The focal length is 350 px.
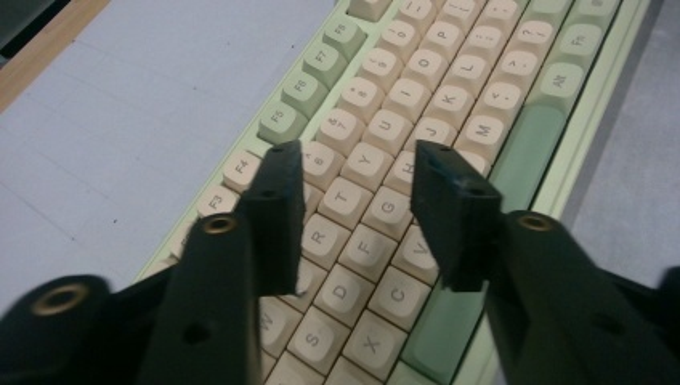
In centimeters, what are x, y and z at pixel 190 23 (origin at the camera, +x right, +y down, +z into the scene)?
(-11.6, -13.1, 26.8)

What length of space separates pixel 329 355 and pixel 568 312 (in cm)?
8.7

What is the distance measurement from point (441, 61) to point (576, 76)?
5.6 cm

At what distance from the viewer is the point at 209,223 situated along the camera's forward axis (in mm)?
76

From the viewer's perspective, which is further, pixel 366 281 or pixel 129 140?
pixel 129 140

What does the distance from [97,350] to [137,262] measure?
157mm

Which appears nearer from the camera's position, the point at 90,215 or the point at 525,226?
the point at 525,226

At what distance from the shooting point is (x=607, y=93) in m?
0.148

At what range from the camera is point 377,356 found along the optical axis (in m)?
0.117

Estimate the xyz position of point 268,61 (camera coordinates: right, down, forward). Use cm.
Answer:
(-4.7, -8.7, 23.1)

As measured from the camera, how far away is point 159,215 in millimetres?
200

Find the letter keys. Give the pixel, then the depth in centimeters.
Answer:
[377, 161], 14.7 centimeters

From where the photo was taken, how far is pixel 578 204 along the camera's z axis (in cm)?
15.1

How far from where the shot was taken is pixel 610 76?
150mm

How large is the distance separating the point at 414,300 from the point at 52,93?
1.033ft

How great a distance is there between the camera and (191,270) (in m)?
0.063

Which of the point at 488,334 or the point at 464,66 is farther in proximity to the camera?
the point at 464,66

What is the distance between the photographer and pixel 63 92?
0.881 ft
